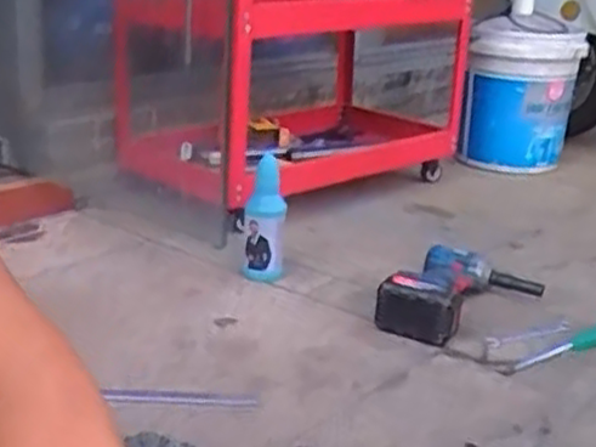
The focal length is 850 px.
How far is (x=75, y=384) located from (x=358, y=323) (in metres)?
0.94

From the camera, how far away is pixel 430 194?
186.3 centimetres

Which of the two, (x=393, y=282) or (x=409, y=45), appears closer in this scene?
(x=393, y=282)

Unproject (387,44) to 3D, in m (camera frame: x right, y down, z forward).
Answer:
(0.237, -0.474, 2.260)

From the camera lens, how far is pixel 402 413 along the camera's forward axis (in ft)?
3.41

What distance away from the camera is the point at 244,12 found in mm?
1348

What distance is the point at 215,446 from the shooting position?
36.98 inches

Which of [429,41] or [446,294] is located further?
[429,41]

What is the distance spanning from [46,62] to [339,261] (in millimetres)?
660

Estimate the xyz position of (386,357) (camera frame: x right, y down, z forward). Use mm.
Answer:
(121, 183, 1167)

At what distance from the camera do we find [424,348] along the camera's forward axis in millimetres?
1190

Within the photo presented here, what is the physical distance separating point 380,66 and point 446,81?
0.711ft

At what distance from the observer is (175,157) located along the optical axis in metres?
1.58

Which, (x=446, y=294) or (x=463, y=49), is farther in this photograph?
(x=463, y=49)

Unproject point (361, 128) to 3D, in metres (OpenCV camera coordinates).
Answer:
(0.142, -0.214, 1.919)

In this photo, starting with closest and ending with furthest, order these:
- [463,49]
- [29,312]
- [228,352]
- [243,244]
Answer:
[29,312] → [228,352] → [243,244] → [463,49]

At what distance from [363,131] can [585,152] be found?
24.73 inches

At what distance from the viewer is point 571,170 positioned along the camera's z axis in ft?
6.61

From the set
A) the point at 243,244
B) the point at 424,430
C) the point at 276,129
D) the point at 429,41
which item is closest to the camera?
the point at 424,430

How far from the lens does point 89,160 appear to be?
1.61m

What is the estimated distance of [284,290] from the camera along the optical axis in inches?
52.42

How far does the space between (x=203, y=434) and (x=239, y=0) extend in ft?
2.30

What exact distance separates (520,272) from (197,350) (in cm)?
58.1
